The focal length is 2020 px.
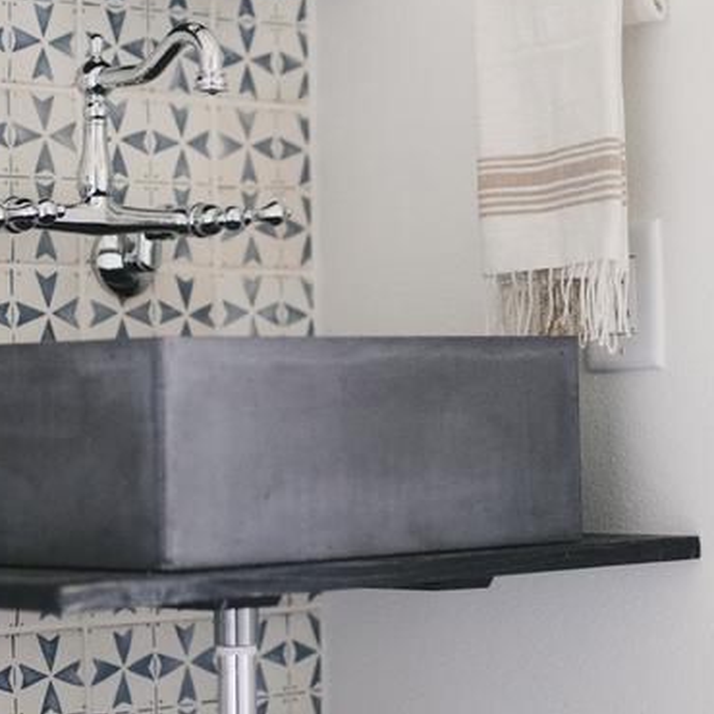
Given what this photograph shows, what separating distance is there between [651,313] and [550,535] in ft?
0.76

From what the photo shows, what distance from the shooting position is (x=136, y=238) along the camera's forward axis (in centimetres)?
194

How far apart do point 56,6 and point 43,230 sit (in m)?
0.24

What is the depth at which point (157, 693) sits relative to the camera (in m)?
1.99

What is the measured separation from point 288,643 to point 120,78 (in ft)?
2.13

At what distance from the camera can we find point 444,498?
64.6 inches

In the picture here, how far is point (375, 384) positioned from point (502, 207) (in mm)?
297

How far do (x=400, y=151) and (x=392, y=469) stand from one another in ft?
1.78

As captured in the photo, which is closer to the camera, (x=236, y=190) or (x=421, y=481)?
(x=421, y=481)

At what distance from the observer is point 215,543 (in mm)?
1486

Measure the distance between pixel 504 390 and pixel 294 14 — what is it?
63 cm

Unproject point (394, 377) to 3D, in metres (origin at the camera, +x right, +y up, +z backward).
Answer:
(0.03, -0.02, -1.61)

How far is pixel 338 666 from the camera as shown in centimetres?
213

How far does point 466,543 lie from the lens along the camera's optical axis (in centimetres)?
165

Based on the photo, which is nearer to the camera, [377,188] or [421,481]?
[421,481]

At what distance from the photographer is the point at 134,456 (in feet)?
4.87

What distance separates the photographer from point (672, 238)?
1796 mm

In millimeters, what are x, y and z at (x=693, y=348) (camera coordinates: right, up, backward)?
(295, 8, -1781)

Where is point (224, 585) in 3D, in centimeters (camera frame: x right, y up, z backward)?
(-9, -16, -144)

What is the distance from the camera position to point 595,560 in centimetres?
166
